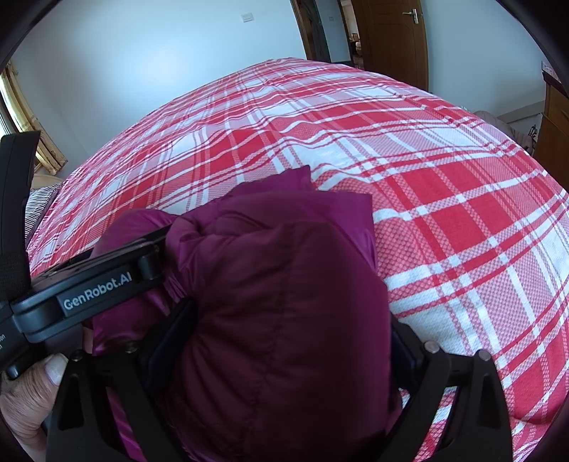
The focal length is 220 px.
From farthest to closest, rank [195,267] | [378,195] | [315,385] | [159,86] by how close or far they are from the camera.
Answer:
[159,86]
[378,195]
[195,267]
[315,385]

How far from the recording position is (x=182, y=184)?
23.5 centimetres

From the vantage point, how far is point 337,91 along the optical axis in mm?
310

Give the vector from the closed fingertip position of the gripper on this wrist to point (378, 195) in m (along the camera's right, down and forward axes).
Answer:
(0.071, -0.070, 0.014)

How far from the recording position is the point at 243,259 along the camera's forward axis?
3.86 inches

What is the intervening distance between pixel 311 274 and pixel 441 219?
0.356 ft

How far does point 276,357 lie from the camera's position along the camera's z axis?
0.238 feet

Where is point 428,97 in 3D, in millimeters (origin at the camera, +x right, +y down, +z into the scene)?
(260, -249, 246)

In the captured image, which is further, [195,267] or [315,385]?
[195,267]

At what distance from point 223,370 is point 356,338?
0.054 meters

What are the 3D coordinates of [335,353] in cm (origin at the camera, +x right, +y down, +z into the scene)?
(2.0, 3.9, 6.6)

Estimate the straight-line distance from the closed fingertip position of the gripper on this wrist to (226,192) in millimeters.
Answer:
120

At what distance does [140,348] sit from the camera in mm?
64

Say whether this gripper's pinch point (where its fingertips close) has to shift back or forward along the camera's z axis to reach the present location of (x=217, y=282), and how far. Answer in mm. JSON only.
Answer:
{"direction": "back", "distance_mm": 31}

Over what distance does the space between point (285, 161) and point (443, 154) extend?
6.33 inches

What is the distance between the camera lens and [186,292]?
0.109 m

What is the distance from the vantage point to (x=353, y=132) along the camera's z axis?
206 millimetres

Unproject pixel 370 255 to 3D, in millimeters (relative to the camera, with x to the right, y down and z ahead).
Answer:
(51, 8, 113)

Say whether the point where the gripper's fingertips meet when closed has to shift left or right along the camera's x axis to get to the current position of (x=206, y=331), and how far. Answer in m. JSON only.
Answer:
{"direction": "left", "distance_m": 0.034}

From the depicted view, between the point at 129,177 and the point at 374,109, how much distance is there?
1.387 feet

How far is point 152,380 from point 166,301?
0.064m

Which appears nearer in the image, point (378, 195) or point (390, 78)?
point (378, 195)

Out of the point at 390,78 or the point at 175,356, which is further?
the point at 390,78

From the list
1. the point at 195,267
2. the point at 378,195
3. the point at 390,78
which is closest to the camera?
the point at 195,267

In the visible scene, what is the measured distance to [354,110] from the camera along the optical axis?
0.796ft

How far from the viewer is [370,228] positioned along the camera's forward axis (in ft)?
0.394

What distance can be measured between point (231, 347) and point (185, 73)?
220.2 cm
